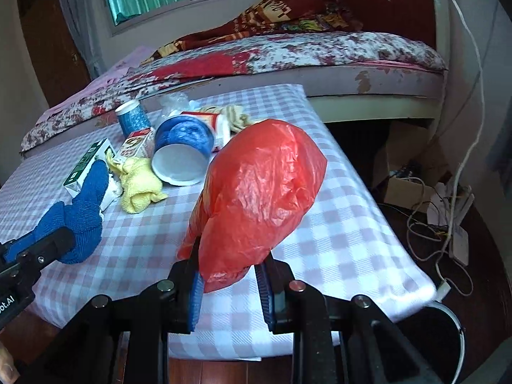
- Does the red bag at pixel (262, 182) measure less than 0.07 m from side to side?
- Yes
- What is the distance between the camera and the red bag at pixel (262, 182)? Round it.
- 9 cm
